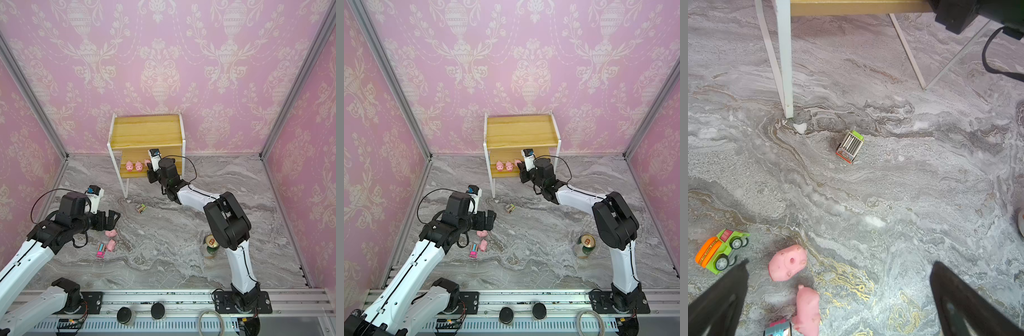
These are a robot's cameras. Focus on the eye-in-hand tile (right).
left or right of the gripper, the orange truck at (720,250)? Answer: left
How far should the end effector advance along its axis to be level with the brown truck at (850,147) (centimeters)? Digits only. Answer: 19.2
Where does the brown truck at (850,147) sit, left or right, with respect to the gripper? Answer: right
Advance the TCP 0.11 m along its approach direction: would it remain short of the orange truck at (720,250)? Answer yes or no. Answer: No
